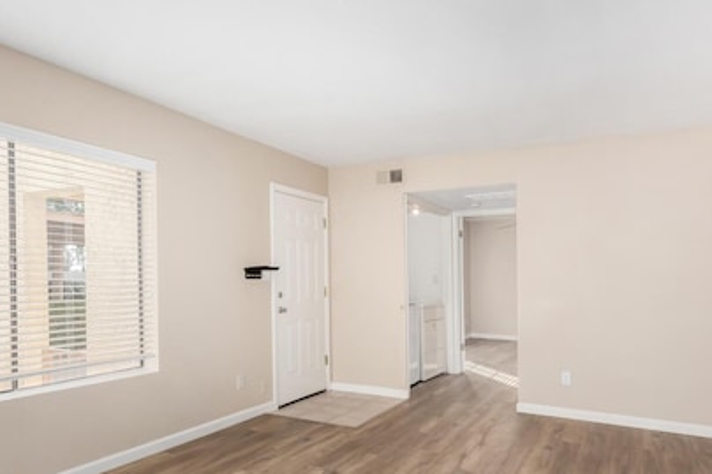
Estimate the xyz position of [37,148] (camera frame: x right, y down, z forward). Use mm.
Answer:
(-1931, -529, 3046)

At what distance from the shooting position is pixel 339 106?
3.88 meters

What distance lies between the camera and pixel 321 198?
578cm

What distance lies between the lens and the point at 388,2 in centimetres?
247

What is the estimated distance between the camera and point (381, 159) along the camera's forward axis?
18.3 ft

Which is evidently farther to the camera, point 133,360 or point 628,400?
point 628,400

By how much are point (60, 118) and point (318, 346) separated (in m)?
3.46

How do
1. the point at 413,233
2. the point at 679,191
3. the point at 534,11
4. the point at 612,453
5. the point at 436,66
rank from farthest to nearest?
the point at 413,233
the point at 679,191
the point at 612,453
the point at 436,66
the point at 534,11

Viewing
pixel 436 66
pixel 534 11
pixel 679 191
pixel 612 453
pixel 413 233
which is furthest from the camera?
pixel 413 233

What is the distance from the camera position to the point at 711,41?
9.59ft

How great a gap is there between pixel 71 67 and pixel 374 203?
10.8 ft

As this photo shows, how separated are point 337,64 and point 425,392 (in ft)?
12.8

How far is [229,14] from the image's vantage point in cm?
254

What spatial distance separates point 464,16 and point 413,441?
9.96 feet

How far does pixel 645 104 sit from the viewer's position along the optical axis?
3925 mm

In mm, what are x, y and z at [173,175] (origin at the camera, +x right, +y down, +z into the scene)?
(-1408, -466, 3911)

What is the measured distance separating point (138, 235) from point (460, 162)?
10.5 feet

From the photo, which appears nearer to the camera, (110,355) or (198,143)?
(110,355)

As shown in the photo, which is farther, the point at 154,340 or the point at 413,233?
the point at 413,233

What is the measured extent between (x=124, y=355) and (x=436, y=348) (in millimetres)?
4191

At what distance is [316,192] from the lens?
5.71 metres

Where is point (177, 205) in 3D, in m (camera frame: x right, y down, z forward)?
(-1.39, -0.24, 3.92)

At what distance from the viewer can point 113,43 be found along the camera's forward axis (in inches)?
111
